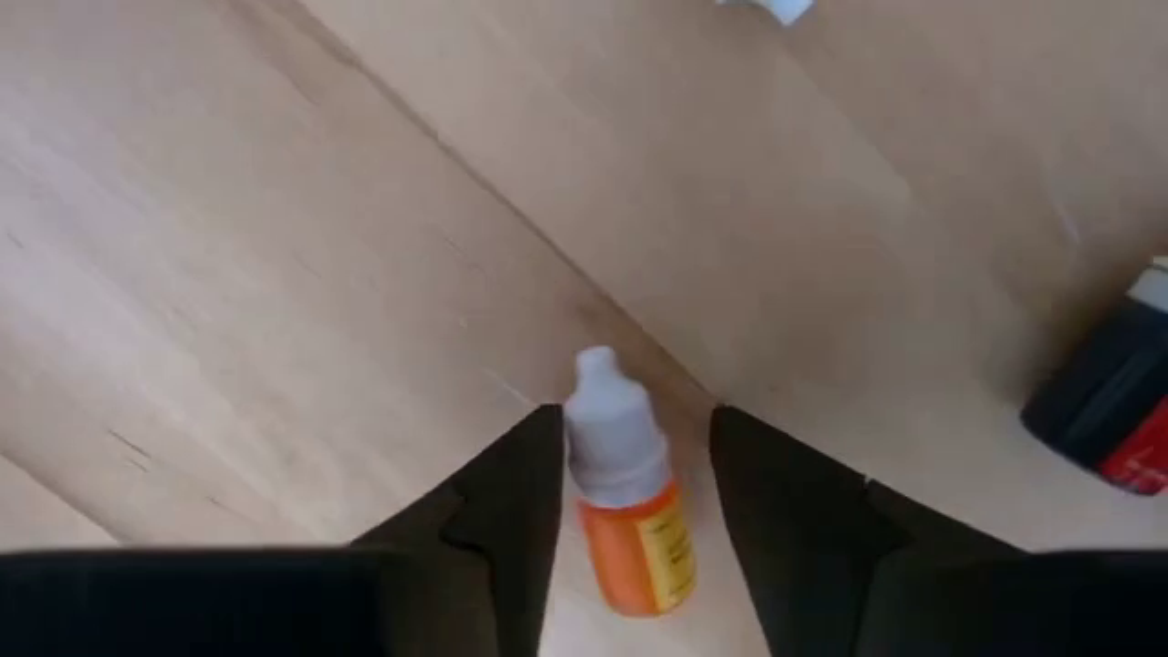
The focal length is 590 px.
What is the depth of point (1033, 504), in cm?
9.9
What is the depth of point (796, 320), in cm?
9.3
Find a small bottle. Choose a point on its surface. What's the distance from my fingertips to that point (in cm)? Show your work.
Where the fingertips would meet: at (643, 437), depth ~ 11.0 cm
Small bottle: at (617, 449), depth ~ 9.7 cm
Ahead = object depth - fingertip depth = 9.7 - 11.0 = -1.3 cm
Right of the fingertips ~ -0.5 cm
Down from the fingertips ~ 0.0 cm
Distance = sqrt(ahead**2 + right**2 + down**2) = sqrt((-1.3)**2 + (-0.5)**2 + 0.0**2) = 1.4 cm
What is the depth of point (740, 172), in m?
0.086
